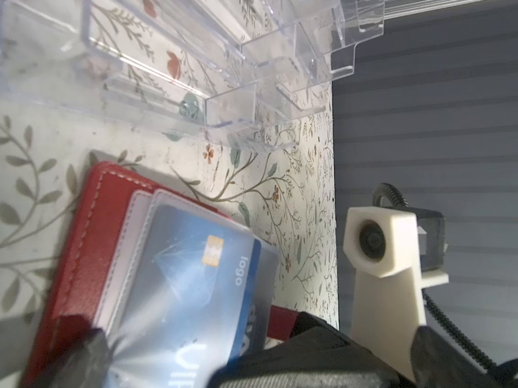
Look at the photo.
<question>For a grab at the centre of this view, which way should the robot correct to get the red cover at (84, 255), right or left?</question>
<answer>left</answer>
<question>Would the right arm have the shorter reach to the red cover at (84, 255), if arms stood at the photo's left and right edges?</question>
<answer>no</answer>
